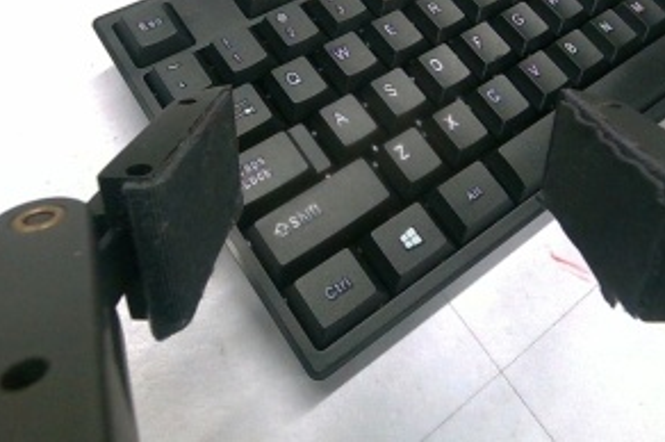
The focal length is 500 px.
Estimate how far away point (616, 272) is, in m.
0.086
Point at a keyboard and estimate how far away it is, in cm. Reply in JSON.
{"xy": [397, 37], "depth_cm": 16.0}
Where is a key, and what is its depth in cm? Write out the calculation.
Location: (333, 297)
Opposite edges: (301, 321), (365, 274)
Span in the image = √((365 - 301)² + (321 - 274)²) = 79 px
Real span ≈ 2.0 cm
Distance = focal length × real span / span in the image = 500 × 2.0 / 79 = 12.7 cm
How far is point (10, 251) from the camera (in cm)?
6.7
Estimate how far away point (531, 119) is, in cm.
16.0
